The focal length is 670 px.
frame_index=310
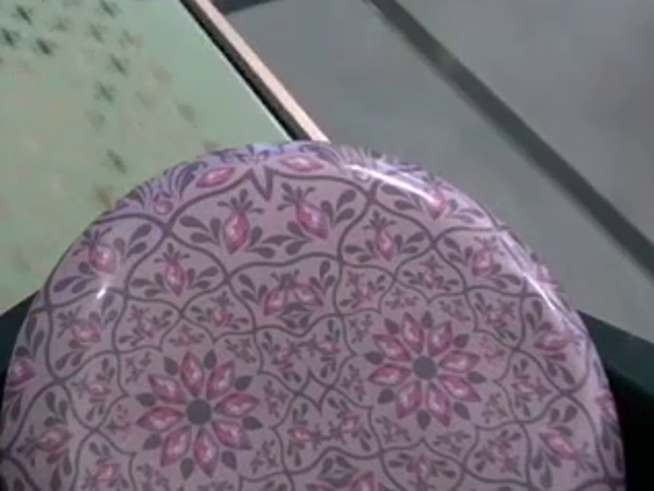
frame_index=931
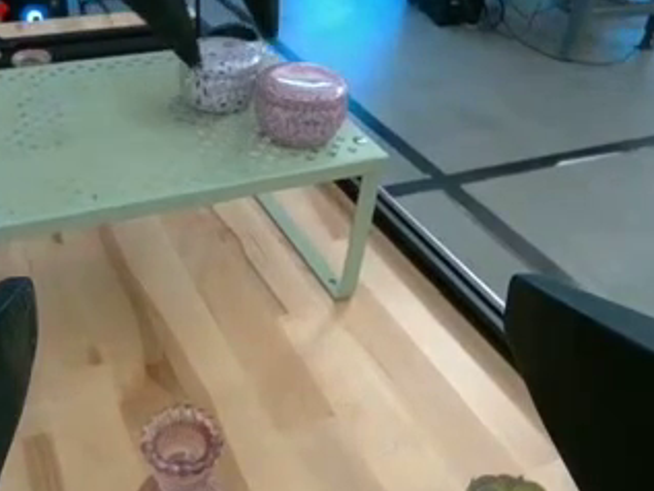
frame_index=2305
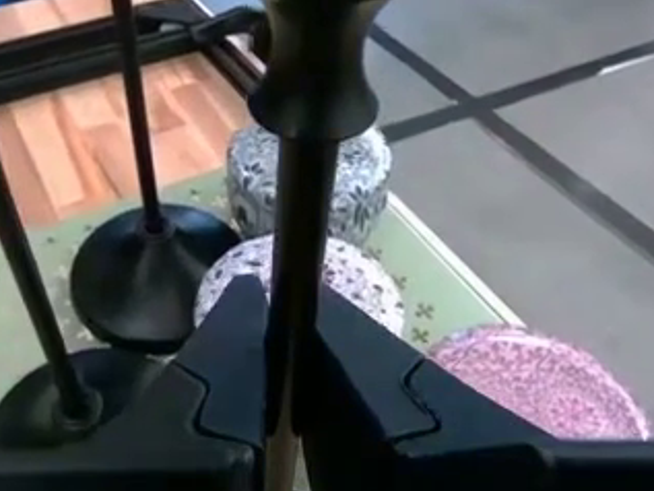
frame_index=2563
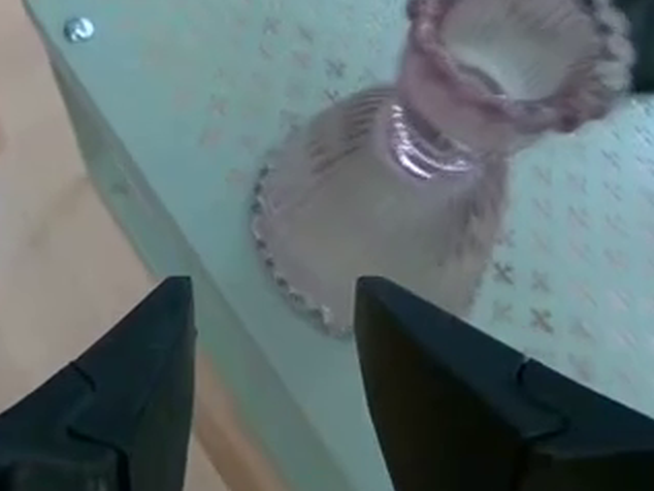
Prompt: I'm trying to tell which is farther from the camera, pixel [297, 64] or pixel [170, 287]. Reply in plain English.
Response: My answer is pixel [297, 64].

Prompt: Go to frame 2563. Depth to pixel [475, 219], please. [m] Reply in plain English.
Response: Looks like 0.17 metres.

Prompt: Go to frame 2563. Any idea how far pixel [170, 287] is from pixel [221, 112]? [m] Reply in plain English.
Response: About 0.11 metres, straight-line.

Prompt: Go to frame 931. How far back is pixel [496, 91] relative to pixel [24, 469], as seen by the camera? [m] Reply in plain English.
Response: Roughly 2.60 metres.

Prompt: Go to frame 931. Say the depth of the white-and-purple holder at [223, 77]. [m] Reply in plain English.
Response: About 0.45 metres.

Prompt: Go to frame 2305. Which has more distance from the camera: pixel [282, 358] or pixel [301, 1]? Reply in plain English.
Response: Pixel [282, 358], by depth.

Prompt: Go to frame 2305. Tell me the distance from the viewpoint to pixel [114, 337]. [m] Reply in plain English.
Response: 0.23 metres.

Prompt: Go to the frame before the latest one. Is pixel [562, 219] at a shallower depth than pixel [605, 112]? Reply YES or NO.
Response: YES

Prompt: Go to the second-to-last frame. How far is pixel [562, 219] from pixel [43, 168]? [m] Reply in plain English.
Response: I get 1.47 metres.

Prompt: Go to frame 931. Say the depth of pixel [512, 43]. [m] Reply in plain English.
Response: Around 3.46 metres.

